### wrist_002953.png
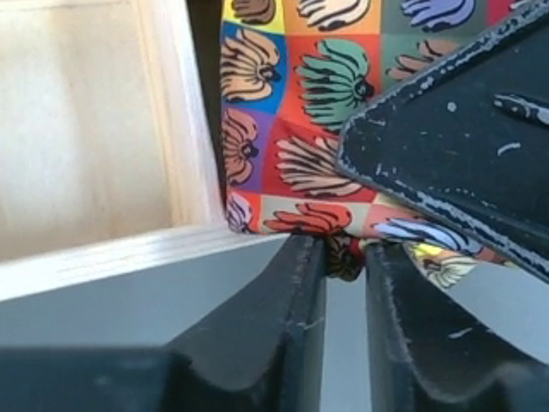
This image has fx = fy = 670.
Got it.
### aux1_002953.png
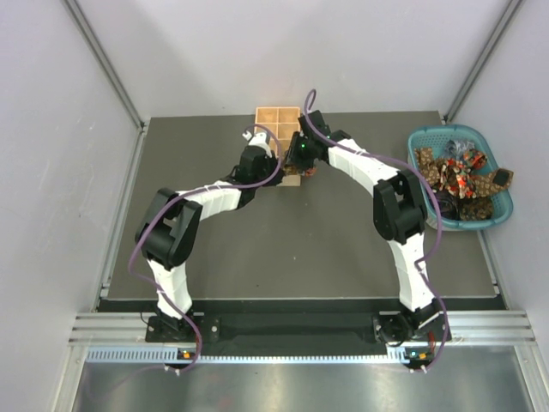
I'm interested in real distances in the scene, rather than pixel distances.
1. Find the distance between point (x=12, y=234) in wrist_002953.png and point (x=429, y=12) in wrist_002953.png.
131 millimetres.
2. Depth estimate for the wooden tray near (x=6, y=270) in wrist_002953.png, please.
145 millimetres.
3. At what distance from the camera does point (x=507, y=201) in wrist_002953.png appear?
105 millimetres.
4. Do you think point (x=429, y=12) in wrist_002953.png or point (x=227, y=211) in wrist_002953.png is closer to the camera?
Point (x=429, y=12) in wrist_002953.png.
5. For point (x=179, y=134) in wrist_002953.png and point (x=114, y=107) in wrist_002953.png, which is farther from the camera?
Point (x=114, y=107) in wrist_002953.png.
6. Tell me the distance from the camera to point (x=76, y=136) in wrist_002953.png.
197 millimetres.
